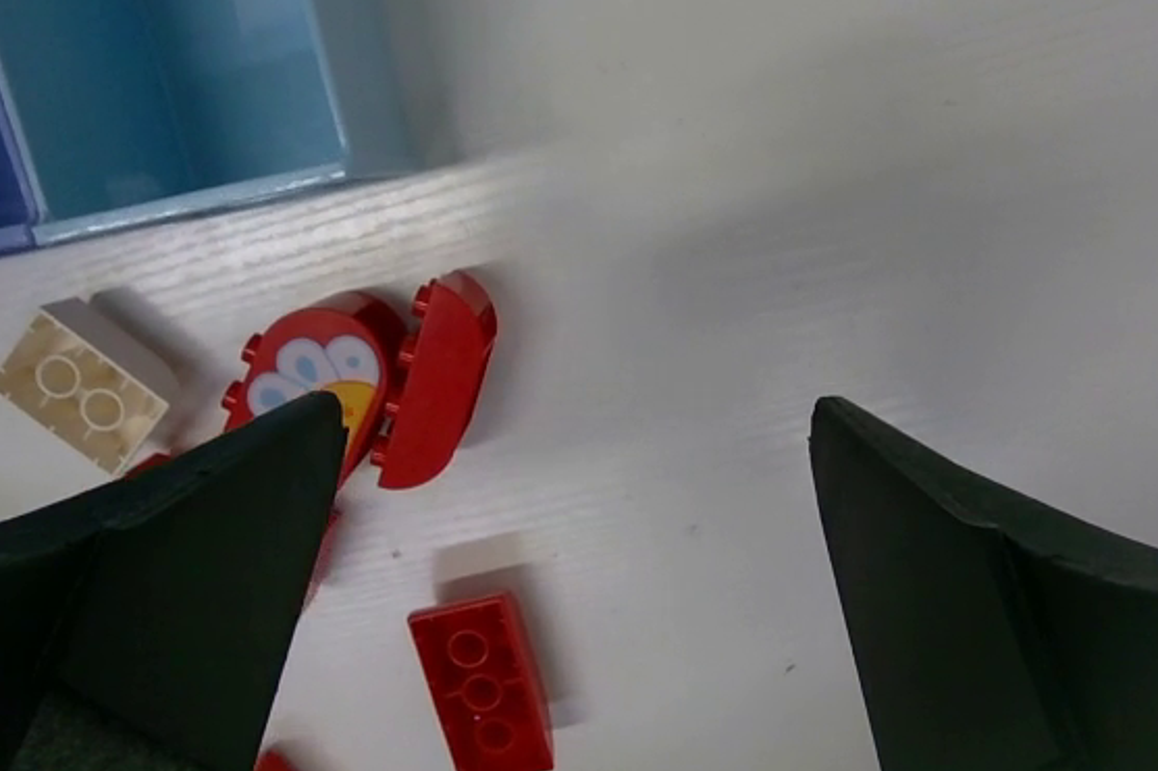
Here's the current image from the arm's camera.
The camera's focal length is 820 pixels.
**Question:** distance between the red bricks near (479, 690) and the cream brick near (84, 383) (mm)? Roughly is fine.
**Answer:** about 155 mm

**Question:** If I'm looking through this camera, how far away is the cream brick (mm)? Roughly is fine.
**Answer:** about 242 mm

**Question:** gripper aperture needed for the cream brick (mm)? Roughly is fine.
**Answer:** about 47 mm

